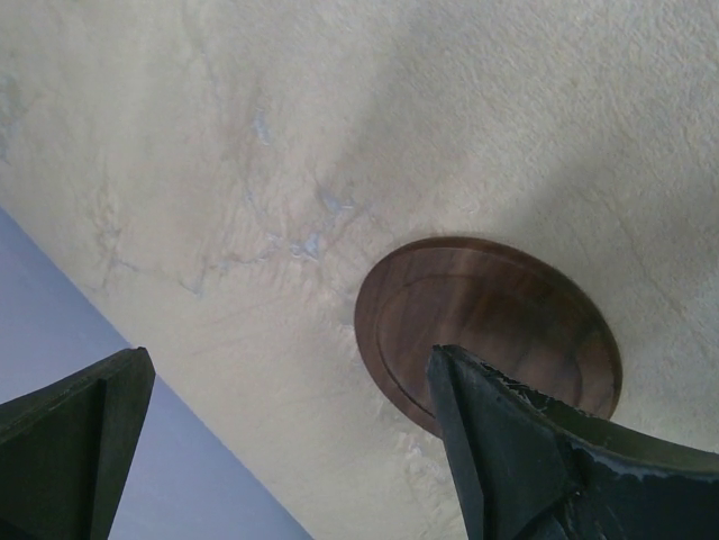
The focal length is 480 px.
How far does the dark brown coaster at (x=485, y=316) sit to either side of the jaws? Probably 62 mm to the right.
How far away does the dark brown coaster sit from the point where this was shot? The depth is 154 mm.
